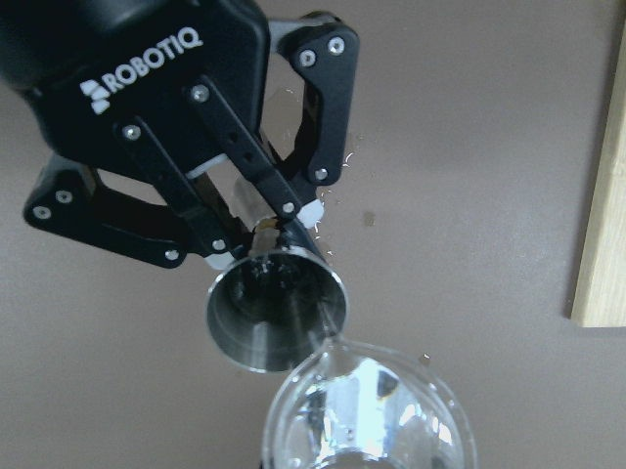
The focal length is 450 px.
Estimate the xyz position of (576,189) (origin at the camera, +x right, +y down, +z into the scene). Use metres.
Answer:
(0.227, -0.038, 0.390)

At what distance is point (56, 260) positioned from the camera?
1.170 ft

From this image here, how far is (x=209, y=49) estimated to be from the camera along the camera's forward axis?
0.403ft

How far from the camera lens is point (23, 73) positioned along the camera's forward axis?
11.6cm

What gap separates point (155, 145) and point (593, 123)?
37.6 cm

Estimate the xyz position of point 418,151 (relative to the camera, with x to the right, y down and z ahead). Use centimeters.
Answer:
(8.4, -6.6, 36.7)

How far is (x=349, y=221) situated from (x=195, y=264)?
5.19 inches

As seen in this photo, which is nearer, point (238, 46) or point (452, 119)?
point (238, 46)

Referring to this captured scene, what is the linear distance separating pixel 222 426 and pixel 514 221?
31.9 cm

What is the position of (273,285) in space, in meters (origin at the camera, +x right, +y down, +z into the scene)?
(-0.016, 0.021, 0.180)

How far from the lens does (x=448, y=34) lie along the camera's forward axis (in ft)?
1.136

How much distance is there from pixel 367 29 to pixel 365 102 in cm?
5.2

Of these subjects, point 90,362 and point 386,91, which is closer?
point 386,91

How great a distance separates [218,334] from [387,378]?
10.0 centimetres

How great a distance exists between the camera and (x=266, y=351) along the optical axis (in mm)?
175

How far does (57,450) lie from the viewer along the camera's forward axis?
39.9 centimetres

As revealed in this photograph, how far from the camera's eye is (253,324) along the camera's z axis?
178 mm

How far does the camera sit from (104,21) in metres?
0.111

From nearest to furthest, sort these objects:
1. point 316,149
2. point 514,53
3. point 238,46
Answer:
point 238,46 < point 316,149 < point 514,53

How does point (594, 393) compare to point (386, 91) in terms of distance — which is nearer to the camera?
point (386, 91)

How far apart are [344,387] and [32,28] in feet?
0.592

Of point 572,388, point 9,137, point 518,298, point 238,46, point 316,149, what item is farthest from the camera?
point 572,388

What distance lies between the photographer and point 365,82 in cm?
34.9
